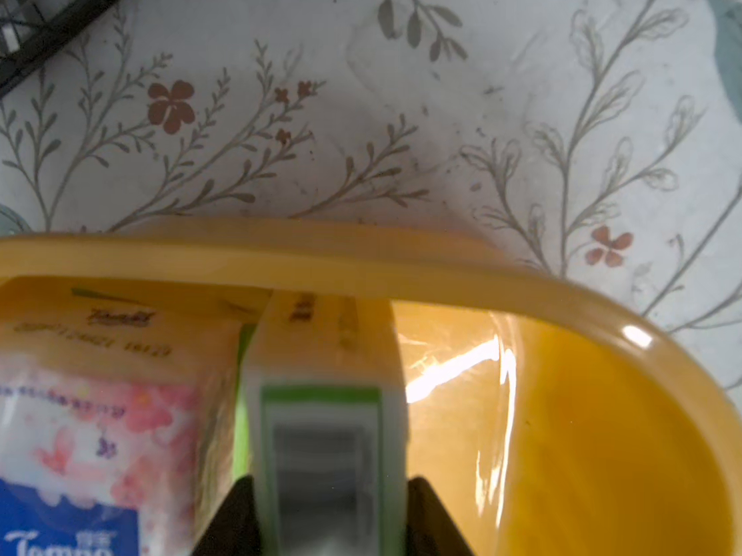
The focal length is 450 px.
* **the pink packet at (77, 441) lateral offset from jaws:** Left 50 mm.
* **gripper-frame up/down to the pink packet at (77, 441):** Up 18 mm.
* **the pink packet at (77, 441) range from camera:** 86 mm.
